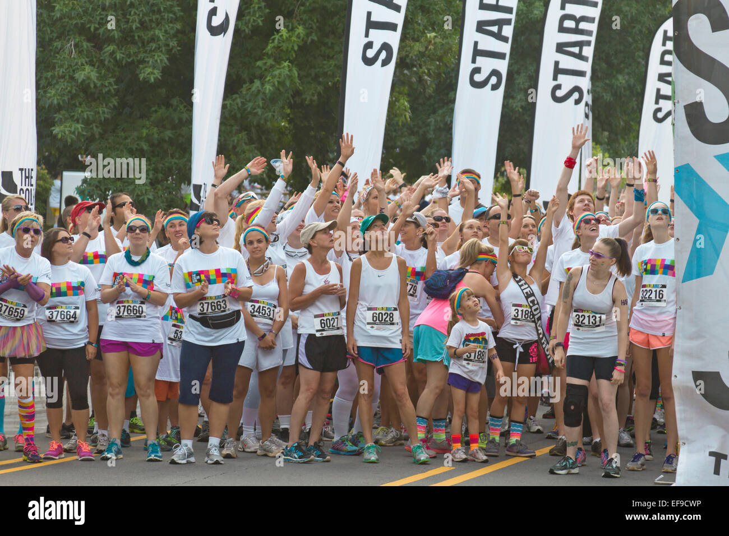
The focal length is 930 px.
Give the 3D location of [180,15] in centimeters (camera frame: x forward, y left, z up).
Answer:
(1925, 382, 524)

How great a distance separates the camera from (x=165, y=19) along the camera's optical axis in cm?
1905

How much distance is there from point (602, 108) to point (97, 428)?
2394 centimetres

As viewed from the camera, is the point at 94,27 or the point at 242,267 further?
the point at 94,27

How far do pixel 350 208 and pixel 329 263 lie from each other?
681 mm

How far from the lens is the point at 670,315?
834 centimetres

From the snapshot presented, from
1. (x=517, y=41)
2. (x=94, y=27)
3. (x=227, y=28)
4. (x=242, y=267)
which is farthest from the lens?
(x=517, y=41)

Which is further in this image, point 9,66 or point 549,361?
point 9,66

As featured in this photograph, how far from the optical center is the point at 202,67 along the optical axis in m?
12.7

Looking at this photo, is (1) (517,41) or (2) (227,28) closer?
(2) (227,28)

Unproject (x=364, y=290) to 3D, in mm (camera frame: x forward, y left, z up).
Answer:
(8633, 3, -211)

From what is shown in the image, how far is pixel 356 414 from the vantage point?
9.34 metres

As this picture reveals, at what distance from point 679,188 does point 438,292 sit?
3.06m

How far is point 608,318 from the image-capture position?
315 inches

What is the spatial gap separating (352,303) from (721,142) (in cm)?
367

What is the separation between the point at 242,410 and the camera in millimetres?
8938

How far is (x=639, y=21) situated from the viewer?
29.2m

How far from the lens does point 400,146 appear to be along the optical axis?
2855 centimetres

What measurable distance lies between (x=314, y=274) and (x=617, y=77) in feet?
73.8

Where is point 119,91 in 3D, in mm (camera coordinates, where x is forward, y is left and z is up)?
(20484, 5400, 3903)

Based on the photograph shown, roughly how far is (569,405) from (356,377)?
82.0 inches

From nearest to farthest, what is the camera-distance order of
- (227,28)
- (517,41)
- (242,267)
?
(242,267), (227,28), (517,41)
